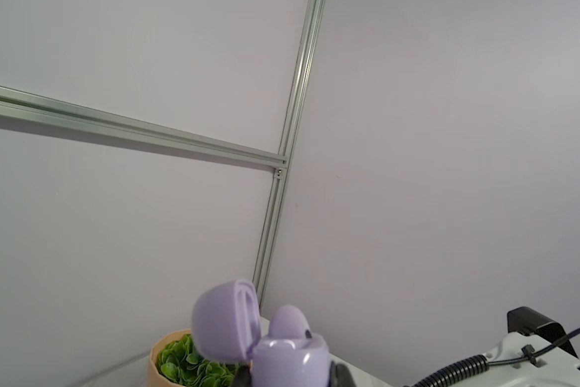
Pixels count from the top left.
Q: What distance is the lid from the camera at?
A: I'd say 8.9 cm.
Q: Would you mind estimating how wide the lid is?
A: 1.9 cm or so.
